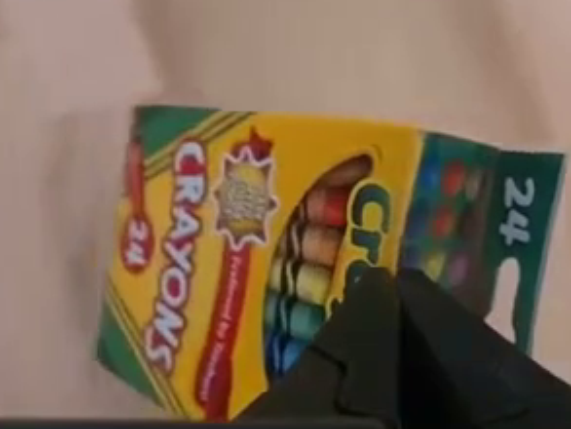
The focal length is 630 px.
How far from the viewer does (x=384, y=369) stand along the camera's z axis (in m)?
0.069

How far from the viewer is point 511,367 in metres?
0.068

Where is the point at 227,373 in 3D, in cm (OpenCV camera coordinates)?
(-1.3, 3.7, 15.3)

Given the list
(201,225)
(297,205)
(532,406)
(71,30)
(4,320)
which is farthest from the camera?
(71,30)

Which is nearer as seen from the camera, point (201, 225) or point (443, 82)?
point (201, 225)

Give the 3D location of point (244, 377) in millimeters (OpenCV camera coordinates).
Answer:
(-9, 37, 149)

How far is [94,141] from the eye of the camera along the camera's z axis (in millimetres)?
225

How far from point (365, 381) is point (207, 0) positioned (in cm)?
20.6

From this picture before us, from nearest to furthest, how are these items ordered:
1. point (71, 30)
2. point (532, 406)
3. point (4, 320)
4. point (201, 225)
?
point (532, 406) < point (201, 225) < point (4, 320) < point (71, 30)

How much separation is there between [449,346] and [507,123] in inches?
7.36

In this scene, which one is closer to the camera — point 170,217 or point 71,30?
point 170,217

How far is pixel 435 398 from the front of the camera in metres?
0.074

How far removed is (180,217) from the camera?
0.171 meters

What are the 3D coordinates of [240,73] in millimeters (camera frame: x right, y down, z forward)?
(-16, -53, 236)

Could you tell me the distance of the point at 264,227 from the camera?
0.151m

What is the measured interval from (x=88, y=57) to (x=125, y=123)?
2.9 cm

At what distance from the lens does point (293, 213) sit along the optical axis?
145mm

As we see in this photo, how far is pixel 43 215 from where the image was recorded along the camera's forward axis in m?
0.217

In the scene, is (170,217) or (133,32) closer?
(170,217)

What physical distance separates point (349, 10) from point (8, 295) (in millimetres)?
160

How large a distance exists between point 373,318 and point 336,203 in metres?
0.056

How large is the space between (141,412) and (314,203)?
10.2 centimetres

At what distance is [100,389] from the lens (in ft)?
0.671
